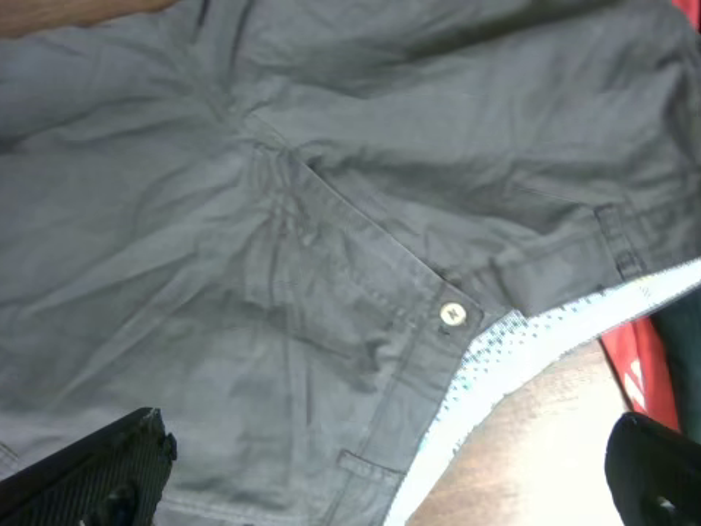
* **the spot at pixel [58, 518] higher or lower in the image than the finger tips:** lower
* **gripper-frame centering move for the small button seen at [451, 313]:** 4cm right / 10cm down
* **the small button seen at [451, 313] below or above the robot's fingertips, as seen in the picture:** above
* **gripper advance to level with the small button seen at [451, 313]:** 21cm
